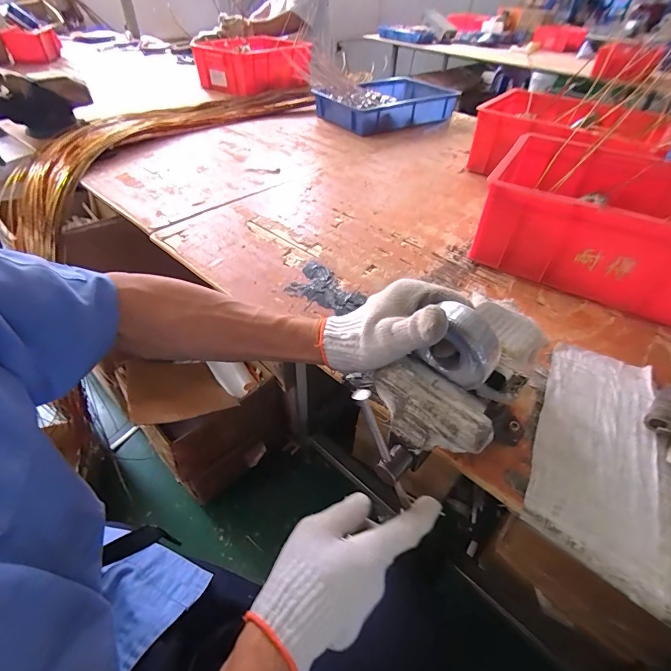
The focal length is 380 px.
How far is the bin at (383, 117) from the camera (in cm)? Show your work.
Edges: (320, 118), (458, 92)
Actual size: about 48.8 cm
Size in pixels = sqrt((458 - 320)^2 + (118 - 92)^2) = 140 px
Distance from the camera = focal length * actual size / size in pixels = 380 * 48.8 / 140 = 132.5 cm
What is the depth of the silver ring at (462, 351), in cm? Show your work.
Edges: (414, 351), (480, 387)
Actual size: about 6.2 cm
Size in pixels = sqrt((480 - 414)^2 + (387 - 351)^2) = 75 px
Distance from the camera = focal length * actual size / size in pixels = 380 * 6.2 / 75 = 31.4 cm
